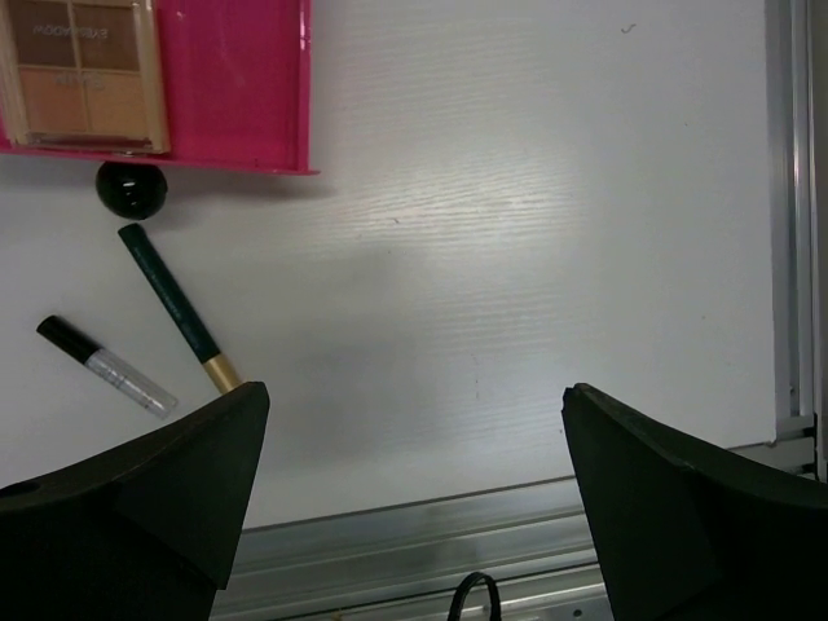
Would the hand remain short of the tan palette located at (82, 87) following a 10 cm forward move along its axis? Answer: Yes
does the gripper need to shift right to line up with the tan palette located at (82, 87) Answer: No
